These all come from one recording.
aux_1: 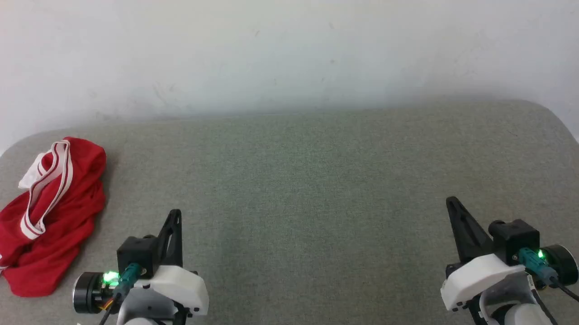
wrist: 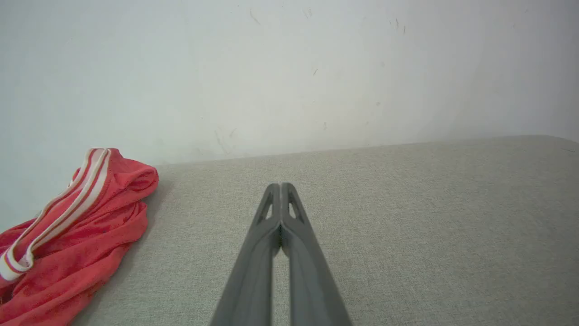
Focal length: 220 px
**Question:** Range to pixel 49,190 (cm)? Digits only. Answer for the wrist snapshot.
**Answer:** 59.1

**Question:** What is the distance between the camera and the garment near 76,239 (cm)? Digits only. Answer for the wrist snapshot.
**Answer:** 21.9

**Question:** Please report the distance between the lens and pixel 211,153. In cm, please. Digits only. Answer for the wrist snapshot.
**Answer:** 56.5

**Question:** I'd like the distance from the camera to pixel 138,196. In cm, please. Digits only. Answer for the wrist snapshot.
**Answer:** 28.3

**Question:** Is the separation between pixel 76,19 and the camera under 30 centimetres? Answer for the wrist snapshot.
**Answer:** No

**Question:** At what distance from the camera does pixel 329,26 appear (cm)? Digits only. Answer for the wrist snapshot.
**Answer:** 42.4

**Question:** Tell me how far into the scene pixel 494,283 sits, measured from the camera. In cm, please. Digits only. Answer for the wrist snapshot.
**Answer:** 19.5

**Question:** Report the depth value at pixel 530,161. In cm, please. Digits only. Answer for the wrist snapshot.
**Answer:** 36.7

